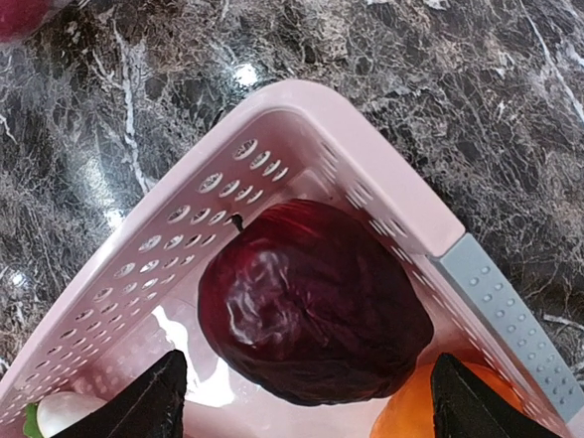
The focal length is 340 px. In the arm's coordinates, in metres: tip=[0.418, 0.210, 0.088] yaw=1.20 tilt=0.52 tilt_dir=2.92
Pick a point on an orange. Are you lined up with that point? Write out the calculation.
Orange: at (417, 419)
Spot straight below the gripper: (310, 370)
Error right in the image ≈ 0.042 m
Error up in the image ≈ -0.037 m
Image right, in the arm's axes = (cos(yaw), sin(yaw)) = (cos(1.20), sin(1.20)) = (0.362, 0.932)
Image up, in the arm's axes = (-sin(yaw), cos(yaw)) = (-0.932, 0.362)
Move = error right × image right + error up × image up = 0.042 × (0.362, 0.932) + (-0.037) × (-0.932, 0.362) = (0.050, 0.026) m
New position = tip + move = (0.418, 0.210) + (0.050, 0.026) = (0.468, 0.236) m
Distance to move = √(0.050² + 0.026²) = 0.056 m
Lined up (within 0.02 m)? 0.056 ≥ 0.02, so no
